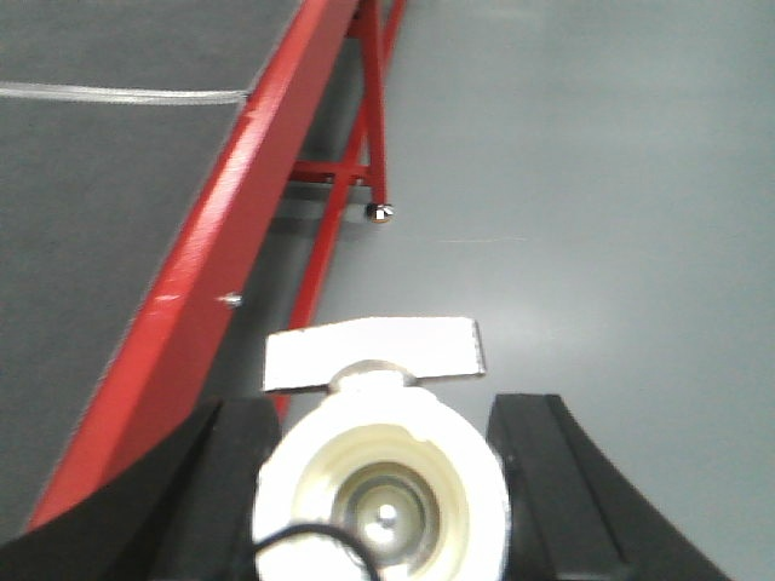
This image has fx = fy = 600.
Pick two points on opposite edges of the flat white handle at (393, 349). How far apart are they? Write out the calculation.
Real span ≈ 8.3 cm
Edges: (265, 360), (480, 342)
Apparent span = √((480 − 265)² + (360 − 342)²) = 216 px
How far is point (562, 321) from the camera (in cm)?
137.3
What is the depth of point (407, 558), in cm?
11.3
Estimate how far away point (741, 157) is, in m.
1.72
